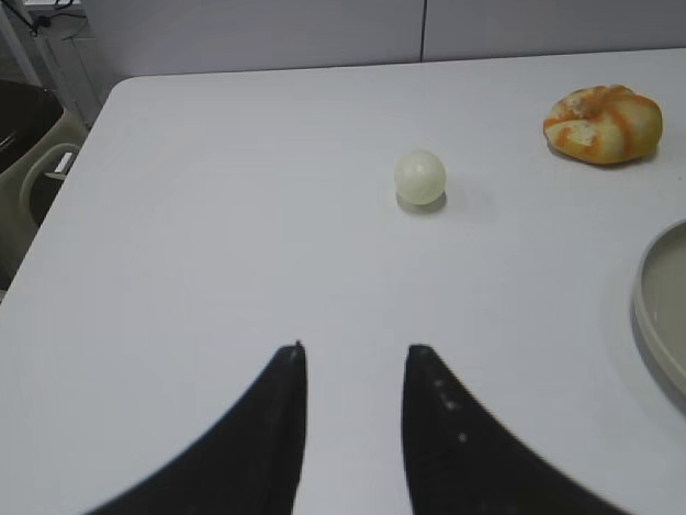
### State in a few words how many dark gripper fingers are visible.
Two gripper fingers

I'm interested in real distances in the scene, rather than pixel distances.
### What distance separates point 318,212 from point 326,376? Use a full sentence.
From point 318,212 to point 326,376 it is 0.161 m.

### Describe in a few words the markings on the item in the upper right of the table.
Golden-brown patches on pale yellow

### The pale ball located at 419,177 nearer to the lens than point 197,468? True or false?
false

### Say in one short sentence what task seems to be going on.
A gripper seems to be getting ready to pick up an item from the table.

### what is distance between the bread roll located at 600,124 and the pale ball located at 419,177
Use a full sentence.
The vector from the bread roll located at 600,124 to the pale ball located at 419,177 has a length of 0.173 m.

